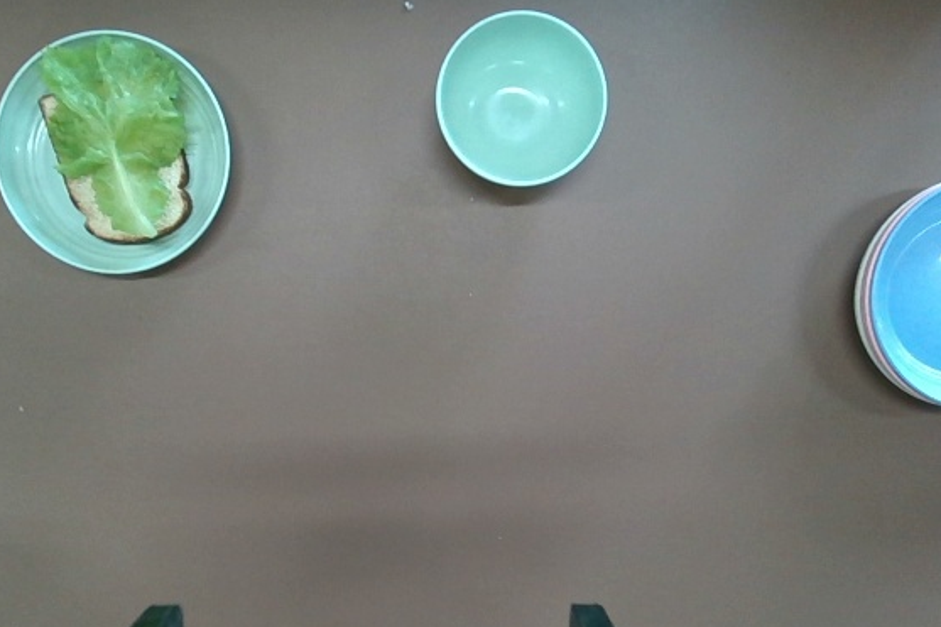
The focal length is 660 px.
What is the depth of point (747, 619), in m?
0.60
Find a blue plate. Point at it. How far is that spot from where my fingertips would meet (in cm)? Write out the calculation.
Where the fingertips would meet: at (378, 620), depth ≈ 16.4 cm
Blue plate: at (914, 262), depth ≈ 56.3 cm
Ahead = object depth - fingertip depth = 56.3 - 16.4 = 39.9 cm
Right of the fingertips ≈ 44.1 cm
Down from the fingertips ≈ -15.7 cm
Distance = √(ahead² + right² + down²) = √(39.9² + 44.1² + (-15.7)²) = 61.5 cm
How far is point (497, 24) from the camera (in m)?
0.52
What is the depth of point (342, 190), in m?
0.57
